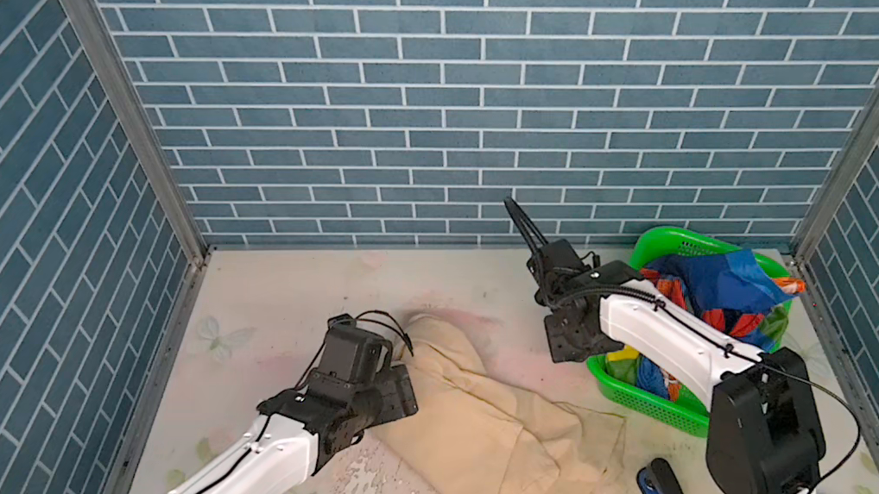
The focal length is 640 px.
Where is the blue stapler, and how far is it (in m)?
(662, 488), 0.880 m
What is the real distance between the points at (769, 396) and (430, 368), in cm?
49.1
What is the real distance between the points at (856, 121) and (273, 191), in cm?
102.7
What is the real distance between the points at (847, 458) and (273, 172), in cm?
98.3
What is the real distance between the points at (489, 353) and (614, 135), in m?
0.43
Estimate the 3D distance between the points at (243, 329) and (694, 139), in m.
0.85
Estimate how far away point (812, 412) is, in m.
0.59
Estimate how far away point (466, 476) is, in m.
0.90
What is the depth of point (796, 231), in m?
1.26
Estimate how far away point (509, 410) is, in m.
0.96
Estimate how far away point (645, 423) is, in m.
0.99
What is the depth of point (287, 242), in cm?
128.3
